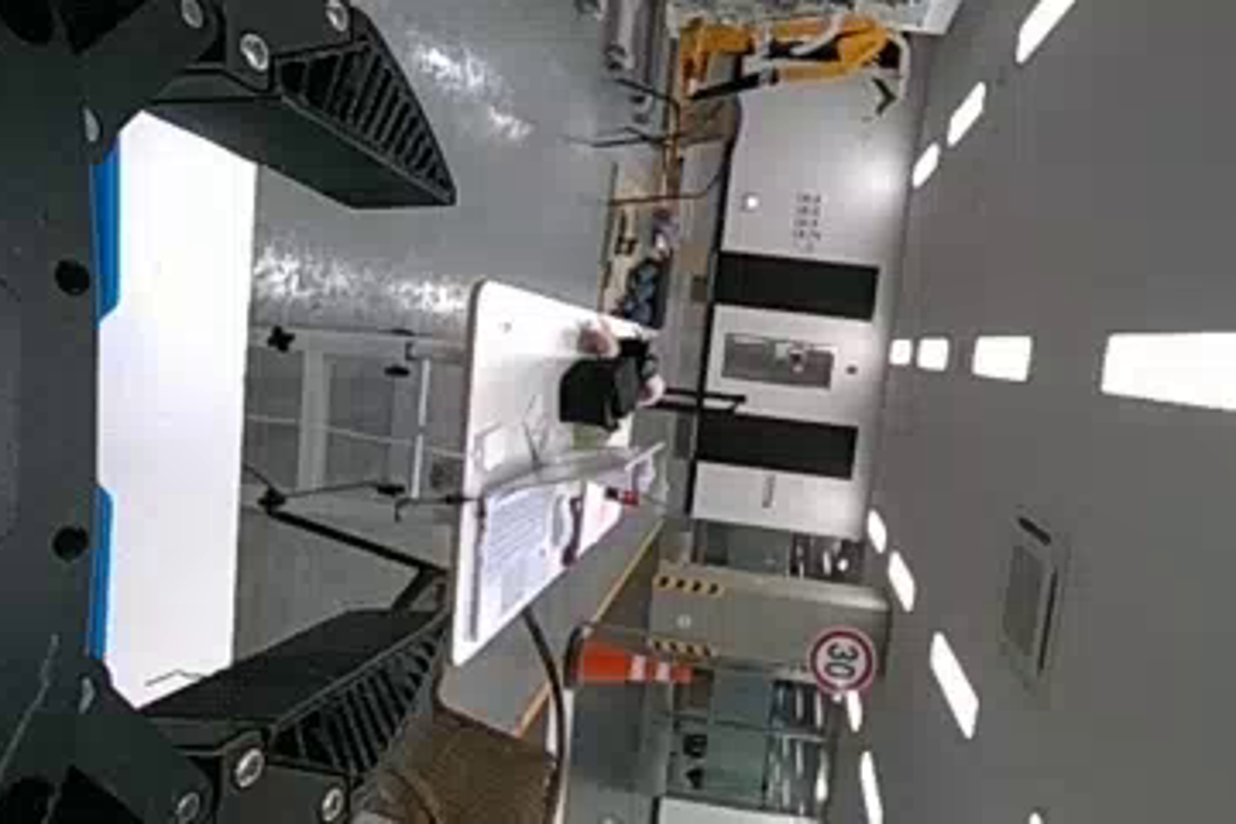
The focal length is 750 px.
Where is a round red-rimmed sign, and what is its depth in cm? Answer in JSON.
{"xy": [846, 654], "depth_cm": 508.0}
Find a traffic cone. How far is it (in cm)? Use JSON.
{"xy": [612, 664], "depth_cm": 481.8}
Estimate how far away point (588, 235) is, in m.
4.099
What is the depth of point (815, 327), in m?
8.993
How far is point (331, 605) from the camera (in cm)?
206.0
